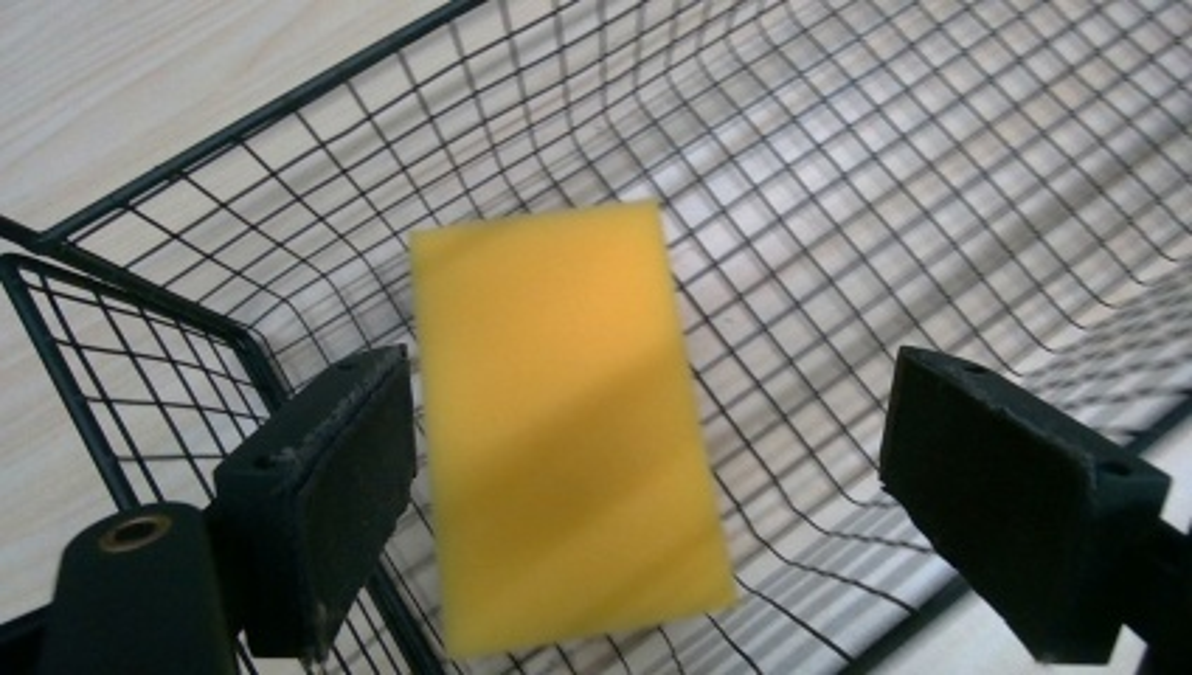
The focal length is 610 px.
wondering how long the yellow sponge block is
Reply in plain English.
around 4.0 in
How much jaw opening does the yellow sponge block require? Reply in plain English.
2.6 in, roughly.
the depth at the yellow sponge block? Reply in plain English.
Close to 5.7 in.
